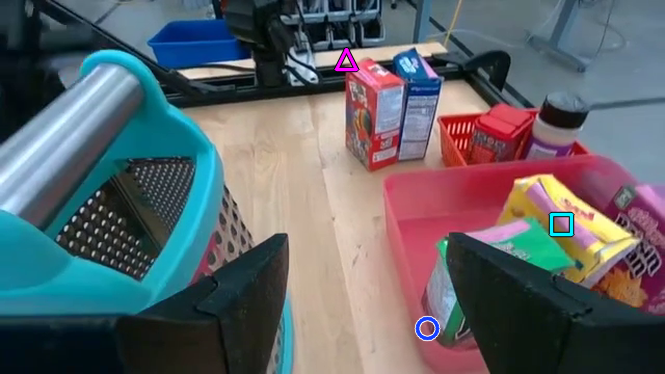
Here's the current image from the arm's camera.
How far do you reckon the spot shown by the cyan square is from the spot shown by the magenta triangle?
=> 23.4 inches
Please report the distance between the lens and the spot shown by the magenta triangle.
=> 28.3 inches
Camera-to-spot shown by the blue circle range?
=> 9.5 inches
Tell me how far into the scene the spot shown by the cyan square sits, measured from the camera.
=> 8.8 inches
